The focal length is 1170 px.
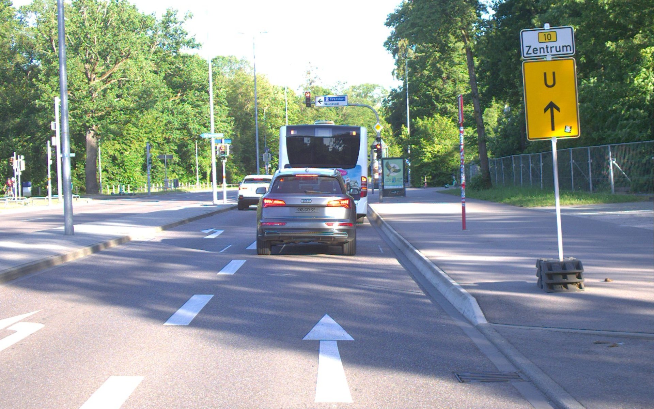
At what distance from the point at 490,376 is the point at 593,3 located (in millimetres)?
37390

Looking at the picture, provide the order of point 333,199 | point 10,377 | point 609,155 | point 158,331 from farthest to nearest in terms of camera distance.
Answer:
point 609,155 → point 333,199 → point 158,331 → point 10,377

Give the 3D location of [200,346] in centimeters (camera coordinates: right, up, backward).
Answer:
(-111, -129, -1040)

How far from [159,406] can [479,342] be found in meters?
4.01

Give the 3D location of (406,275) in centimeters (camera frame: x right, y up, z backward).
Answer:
(124, -113, -1771)

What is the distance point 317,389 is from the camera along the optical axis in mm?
8494

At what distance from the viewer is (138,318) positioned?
40.3ft

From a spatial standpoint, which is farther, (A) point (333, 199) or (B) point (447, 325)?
(A) point (333, 199)

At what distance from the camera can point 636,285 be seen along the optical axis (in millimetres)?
13478

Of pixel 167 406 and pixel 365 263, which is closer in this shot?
pixel 167 406

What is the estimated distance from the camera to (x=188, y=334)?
11125mm

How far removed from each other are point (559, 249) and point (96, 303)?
8.68 meters

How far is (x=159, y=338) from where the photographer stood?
10.7 m

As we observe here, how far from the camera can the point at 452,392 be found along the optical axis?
8.41 metres

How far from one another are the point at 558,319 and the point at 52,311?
5429 millimetres

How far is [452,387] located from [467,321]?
385 cm

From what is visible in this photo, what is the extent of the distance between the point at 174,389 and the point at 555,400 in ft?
8.81

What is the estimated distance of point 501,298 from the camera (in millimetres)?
12900

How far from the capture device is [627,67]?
46.3m

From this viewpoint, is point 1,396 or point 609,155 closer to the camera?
point 1,396

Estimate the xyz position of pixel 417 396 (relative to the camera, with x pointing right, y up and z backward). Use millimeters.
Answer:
(646, -1360, -8166)

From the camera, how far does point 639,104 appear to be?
4263cm

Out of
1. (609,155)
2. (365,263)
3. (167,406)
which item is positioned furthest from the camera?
(609,155)
